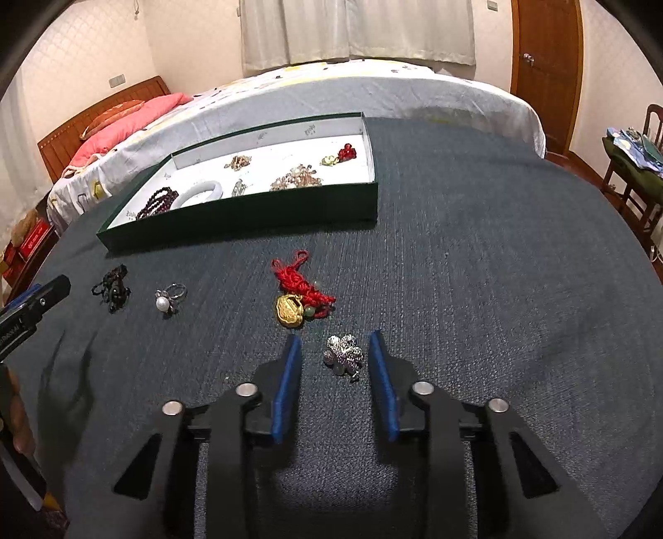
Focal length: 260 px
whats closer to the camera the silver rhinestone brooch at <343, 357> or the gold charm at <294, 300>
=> the silver rhinestone brooch
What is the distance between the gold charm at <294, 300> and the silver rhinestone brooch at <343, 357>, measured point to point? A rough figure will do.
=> about 5 cm
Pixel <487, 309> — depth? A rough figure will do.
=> about 13 cm
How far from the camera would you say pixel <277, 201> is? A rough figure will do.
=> about 18 cm
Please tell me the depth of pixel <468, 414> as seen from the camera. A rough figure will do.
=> about 7 cm
